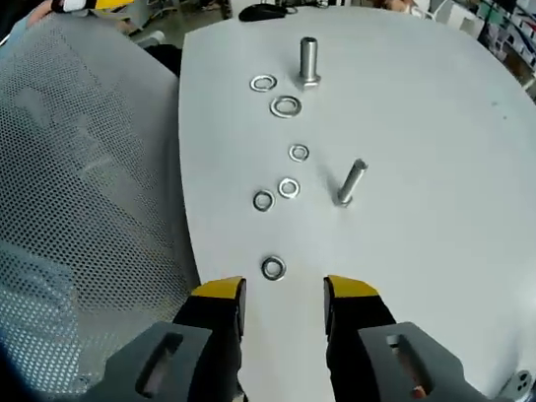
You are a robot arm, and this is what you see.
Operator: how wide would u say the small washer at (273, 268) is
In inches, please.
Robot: 0.8 inches
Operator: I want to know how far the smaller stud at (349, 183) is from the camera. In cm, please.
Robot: 14.2 centimeters
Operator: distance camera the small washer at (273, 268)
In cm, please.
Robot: 15.9 centimeters
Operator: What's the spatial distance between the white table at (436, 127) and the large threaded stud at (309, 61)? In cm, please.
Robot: 18.4 centimeters
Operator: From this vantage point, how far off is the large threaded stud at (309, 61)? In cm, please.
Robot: 20.4 centimeters
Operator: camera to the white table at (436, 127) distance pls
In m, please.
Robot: 0.204 meters
